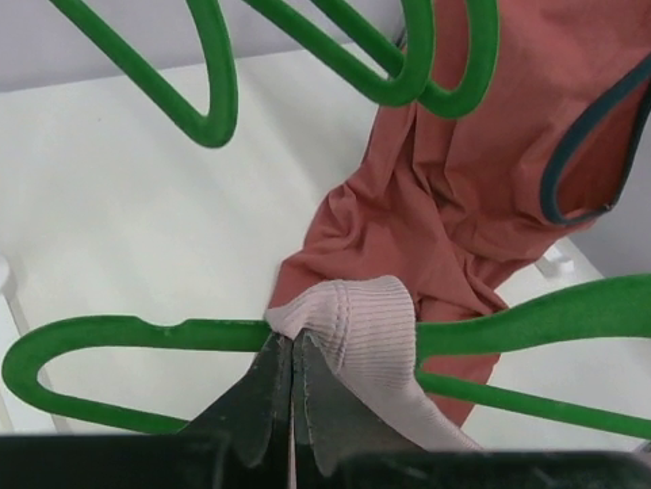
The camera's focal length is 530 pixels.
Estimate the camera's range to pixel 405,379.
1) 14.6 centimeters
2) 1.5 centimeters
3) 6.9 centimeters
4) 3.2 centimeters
1)
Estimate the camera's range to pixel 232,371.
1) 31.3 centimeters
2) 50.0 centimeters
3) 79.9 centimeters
2)
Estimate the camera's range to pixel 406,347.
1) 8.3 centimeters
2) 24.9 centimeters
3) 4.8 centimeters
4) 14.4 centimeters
4)
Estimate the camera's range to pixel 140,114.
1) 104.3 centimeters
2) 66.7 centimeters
2)
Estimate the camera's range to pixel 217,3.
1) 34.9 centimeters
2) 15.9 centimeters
2)
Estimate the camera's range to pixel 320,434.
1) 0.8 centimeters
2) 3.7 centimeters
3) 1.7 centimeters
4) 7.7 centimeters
4)
